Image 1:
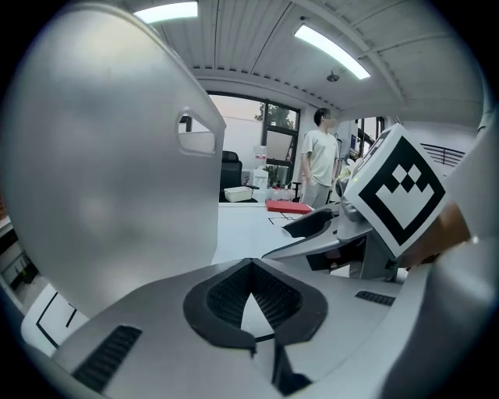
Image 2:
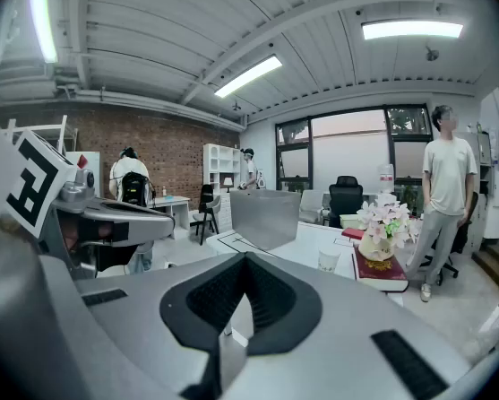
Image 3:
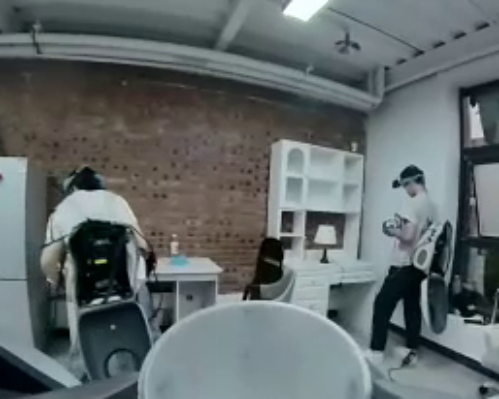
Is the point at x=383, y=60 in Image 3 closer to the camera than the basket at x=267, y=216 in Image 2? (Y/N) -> N
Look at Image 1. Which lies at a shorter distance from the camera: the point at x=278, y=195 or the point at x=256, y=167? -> The point at x=256, y=167
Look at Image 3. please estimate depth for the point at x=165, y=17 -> 7.9 ft
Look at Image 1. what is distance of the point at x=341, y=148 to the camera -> 8.0 ft
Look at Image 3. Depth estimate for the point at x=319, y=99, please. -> 10.5 ft
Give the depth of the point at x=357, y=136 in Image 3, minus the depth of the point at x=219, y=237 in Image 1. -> 10.1 ft
